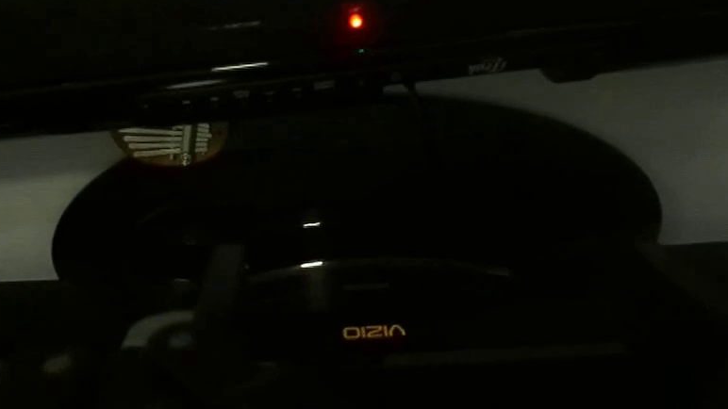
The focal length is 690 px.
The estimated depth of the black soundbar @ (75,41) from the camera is 31.6 centimeters.
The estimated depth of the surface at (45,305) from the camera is 40.9 centimeters.
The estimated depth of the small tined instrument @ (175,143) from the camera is 39.3 centimeters.
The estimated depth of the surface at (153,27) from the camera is 31.8 centimeters.
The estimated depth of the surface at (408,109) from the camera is 40.8 centimeters.
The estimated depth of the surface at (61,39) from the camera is 31.6 centimeters.
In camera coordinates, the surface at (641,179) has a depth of 44.5 centimeters.
